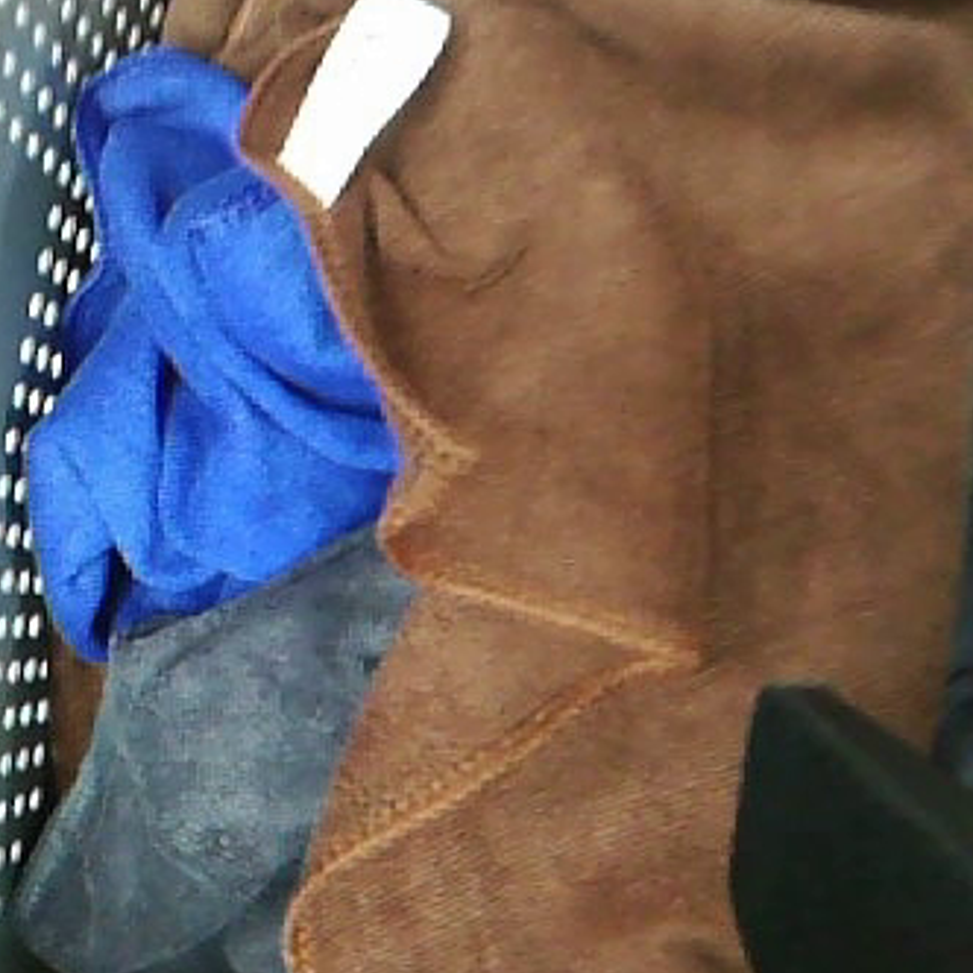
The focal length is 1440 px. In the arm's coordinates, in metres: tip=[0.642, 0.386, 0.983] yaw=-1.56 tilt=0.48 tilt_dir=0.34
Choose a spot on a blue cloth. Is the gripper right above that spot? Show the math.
Blue cloth: pixel (203, 426)
Where the gripper would land: (422, 664)
Error right in the picture ≈ -0.050 m
Error up in the picture ≈ 0.047 m
Picture right, in the arm's axes = (cos(yaw), sin(yaw)) = (cos(-1.56), sin(-1.56)) = (0.011, -1.000)
Picture up, in the arm's axes = (-sin(yaw), cos(yaw)) = (1.000, 0.011)
Move = error right · picture right + error up · picture up = -0.050 · (0.011, -1.000) + 0.047 · (1.000, 0.011) = (0.046, 0.051) m
New position = tip + move = (0.642, 0.386) + (0.046, 0.051) = (0.688, 0.437) m
Distance to move = √(0.046² + 0.051²) = 0.069 m
Lined up (within 0.02 m)? 0.069 ≥ 0.02, so no
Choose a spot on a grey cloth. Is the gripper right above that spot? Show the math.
Grey cloth: pixel (232, 804)
Where the gripper would land: (422, 664)
Error right in the picture ≈ -0.037 m
Error up in the picture ≈ -0.029 m
Picture right, in the arm's axes = (cos(yaw), sin(yaw)) = (cos(-1.56), sin(-1.56)) = (0.011, -1.000)
Picture up, in the arm's axes = (-sin(yaw), cos(yaw)) = (1.000, 0.011)
Move = error right · picture right + error up · picture up = -0.037 · (0.011, -1.000) + (-0.029) · (1.000, 0.011) = (-0.029, 0.037) m
New position = tip + move = (0.642, 0.386) + (-0.029, 0.037) = (0.613, 0.423) m
Distance to move = √((-0.029)² + 0.037²) = 0.047 m
Lined up (within 0.02 m)? 0.047 ≥ 0.02, so no
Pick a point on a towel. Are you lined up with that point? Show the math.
Towel: pixel (669, 364)
Where the gripper would land: (422, 664)
Error right in the picture ≈ 0.044 m
Error up in the picture ≈ 0.054 m
Picture right, in the arm's axes = (cos(yaw), sin(yaw)) = (cos(-1.56), sin(-1.56)) = (0.011, -1.000)
Picture up, in the arm's axes = (-sin(yaw), cos(yaw)) = (1.000, 0.011)
Move = error right · picture right + error up · picture up = 0.044 · (0.011, -1.000) + 0.054 · (1.000, 0.011) = (0.054, -0.043) m
New position = tip + move = (0.642, 0.386) + (0.054, -0.043) = (0.696, 0.343) m
Distance to move = √(0.054² + (-0.043)²) = 0.069 m
Lined up (within 0.02 m)? 0.069 ≥ 0.02, so no
